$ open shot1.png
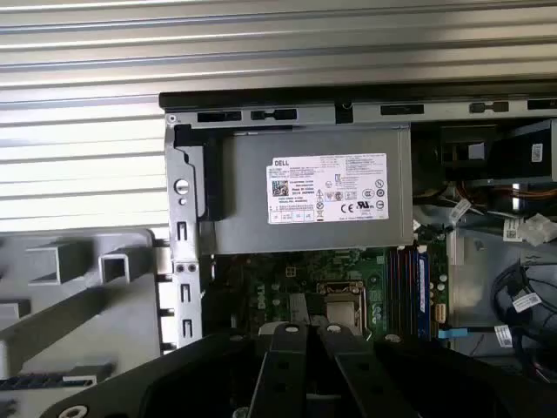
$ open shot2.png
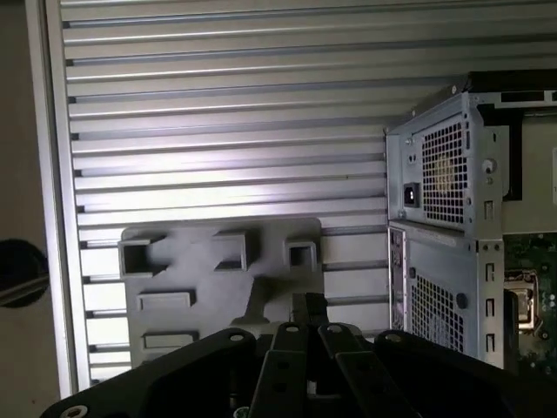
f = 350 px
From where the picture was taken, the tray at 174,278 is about 37 cm away.
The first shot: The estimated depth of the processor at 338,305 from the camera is 37 cm.
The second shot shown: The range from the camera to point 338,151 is 37 cm.
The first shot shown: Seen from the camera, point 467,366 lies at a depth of 9 cm.
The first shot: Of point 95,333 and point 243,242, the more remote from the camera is point 95,333.
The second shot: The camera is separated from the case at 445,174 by 27 cm.
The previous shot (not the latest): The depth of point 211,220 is 22 cm.
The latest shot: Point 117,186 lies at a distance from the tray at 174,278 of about 12 cm.
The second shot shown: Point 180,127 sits 37 cm from the camera.
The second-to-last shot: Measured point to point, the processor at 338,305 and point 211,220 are 21 cm apart.
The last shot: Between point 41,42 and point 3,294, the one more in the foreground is point 41,42.
